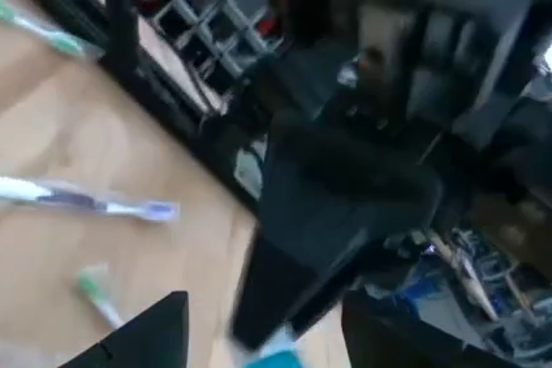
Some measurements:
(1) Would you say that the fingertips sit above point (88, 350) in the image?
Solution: yes
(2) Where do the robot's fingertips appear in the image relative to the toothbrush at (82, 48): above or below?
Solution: below
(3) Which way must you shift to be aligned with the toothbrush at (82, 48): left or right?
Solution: left
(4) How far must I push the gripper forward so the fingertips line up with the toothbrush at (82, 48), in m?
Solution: 0.342
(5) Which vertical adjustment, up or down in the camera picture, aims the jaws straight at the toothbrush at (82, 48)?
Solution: up
